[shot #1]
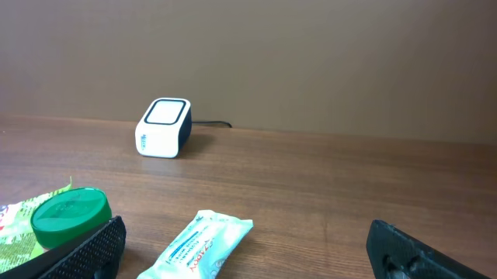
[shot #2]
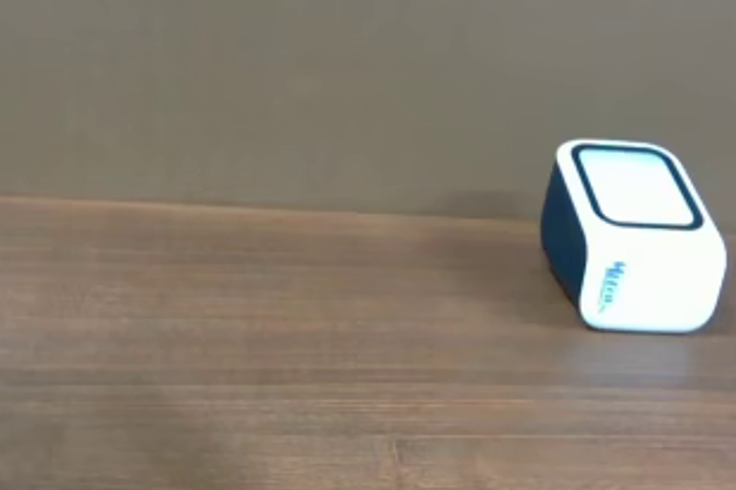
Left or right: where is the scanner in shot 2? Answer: right
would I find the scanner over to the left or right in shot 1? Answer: left
